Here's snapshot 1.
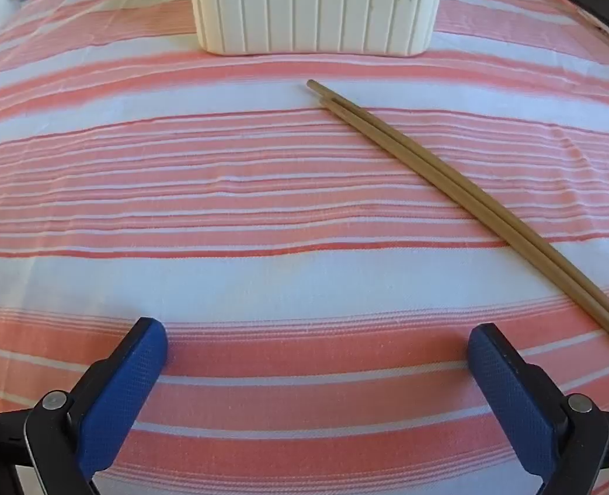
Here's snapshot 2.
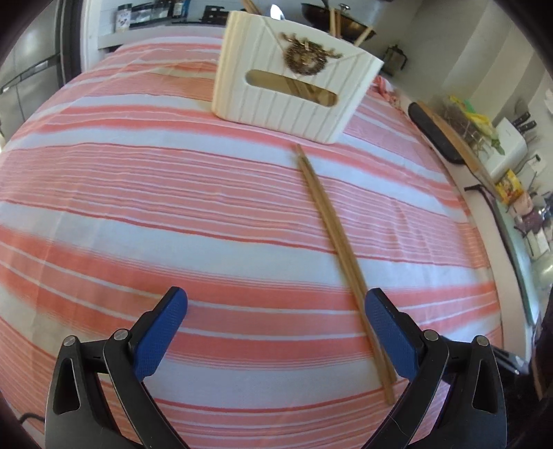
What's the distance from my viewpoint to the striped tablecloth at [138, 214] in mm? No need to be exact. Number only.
129
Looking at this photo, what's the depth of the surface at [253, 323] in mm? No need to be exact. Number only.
116
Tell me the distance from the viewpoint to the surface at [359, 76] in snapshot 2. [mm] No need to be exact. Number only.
158
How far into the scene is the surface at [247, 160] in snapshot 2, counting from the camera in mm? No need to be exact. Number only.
183
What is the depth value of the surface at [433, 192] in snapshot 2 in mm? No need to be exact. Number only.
270
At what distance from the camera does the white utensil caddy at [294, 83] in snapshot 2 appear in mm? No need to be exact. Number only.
173
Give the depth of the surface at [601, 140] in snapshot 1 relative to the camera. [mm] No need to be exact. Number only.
170
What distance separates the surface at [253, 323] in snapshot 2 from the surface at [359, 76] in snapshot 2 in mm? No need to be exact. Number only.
230
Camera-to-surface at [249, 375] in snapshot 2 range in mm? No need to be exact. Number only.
99
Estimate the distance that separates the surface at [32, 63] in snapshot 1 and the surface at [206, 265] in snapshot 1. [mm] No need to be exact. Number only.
275
